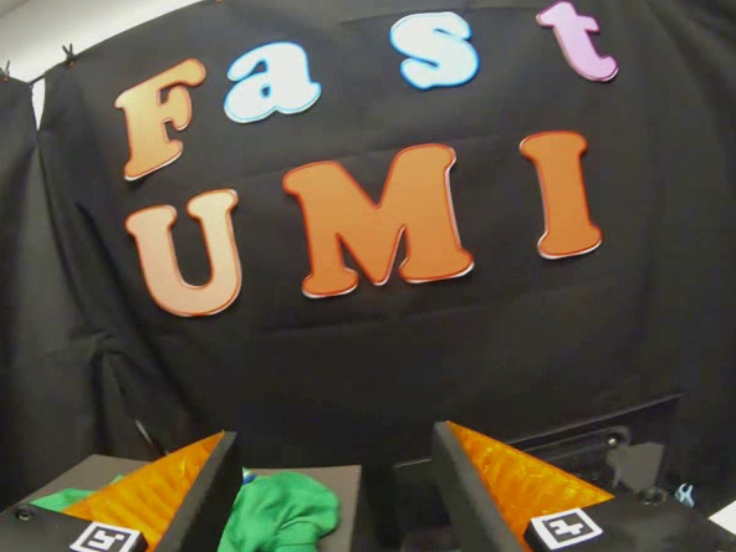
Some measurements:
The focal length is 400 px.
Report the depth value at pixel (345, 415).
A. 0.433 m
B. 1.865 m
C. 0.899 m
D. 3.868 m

C.

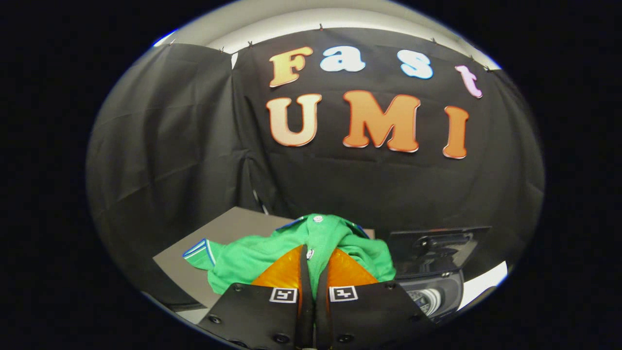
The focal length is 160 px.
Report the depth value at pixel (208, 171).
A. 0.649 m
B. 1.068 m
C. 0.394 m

A.

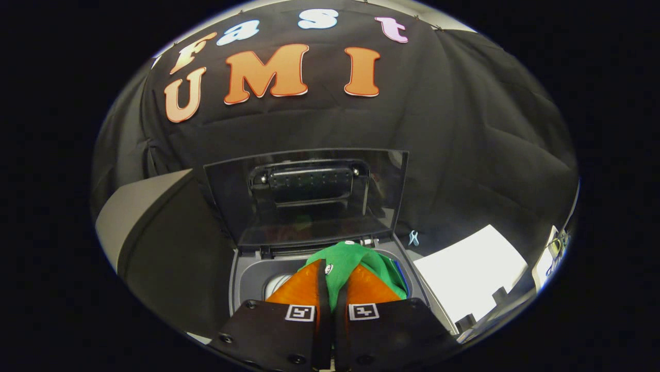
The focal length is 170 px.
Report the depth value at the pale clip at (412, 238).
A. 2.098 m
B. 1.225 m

B.

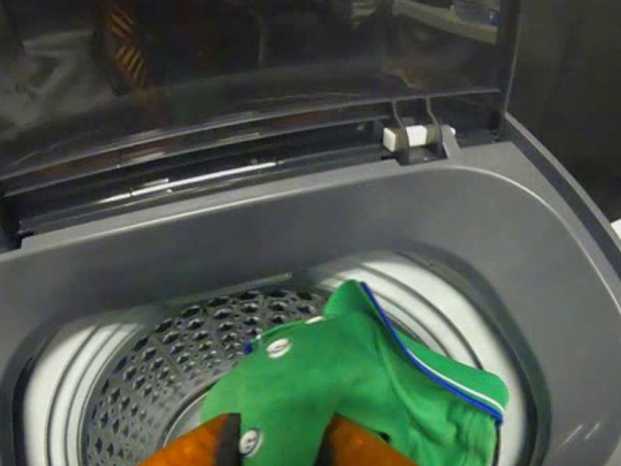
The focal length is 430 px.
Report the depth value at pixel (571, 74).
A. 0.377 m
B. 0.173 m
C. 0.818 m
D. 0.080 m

C.

